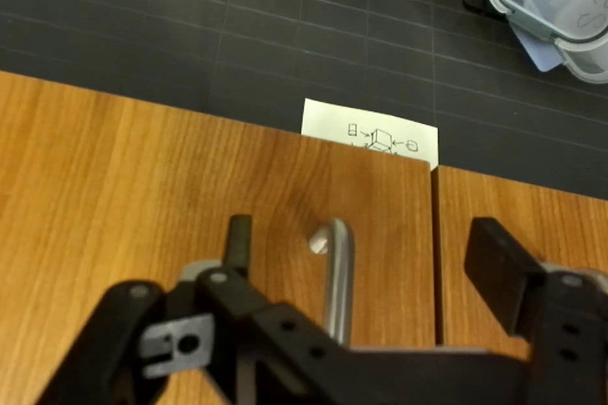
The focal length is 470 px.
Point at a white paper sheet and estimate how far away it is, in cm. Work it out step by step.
Pixel: (382, 133)
Edges: (303, 112), (437, 149)
Size in pixels = √((437 - 303)² + (149 - 112)²) = 139 px
Physical size ≈ 18.4 cm
Depth = focal length × physical size / size in pixels = 470 × 18.4 / 139 = 62.2 cm
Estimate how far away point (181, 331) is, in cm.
11.1
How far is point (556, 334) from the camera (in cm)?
9.2
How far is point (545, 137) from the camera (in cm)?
66.9
